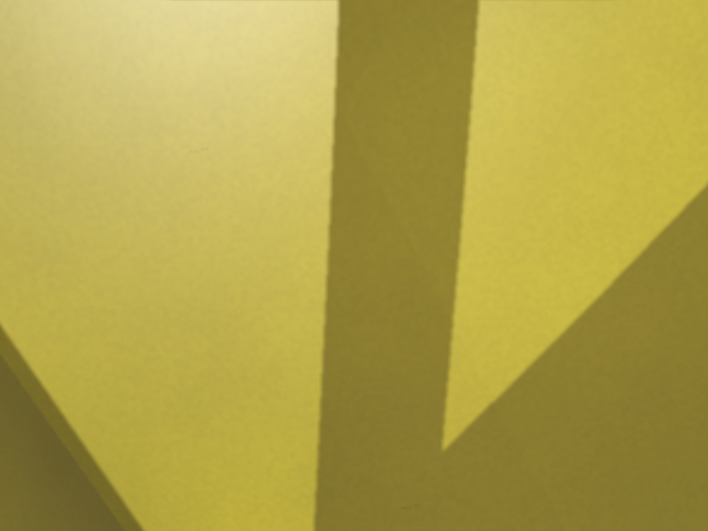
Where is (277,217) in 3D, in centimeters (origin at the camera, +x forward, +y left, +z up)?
(12.5, 0.9, 0.5)

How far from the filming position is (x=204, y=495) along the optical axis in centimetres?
13.6

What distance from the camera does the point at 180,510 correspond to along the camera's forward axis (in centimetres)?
13.7

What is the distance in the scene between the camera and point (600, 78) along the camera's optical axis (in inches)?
4.82

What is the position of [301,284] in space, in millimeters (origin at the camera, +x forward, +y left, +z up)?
(128, 6, -2)

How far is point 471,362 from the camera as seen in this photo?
13.2 cm

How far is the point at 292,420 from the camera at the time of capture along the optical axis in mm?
134

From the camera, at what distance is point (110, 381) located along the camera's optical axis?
5.14 inches

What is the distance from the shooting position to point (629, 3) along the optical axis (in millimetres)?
120

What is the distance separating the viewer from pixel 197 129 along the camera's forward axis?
0.399 ft
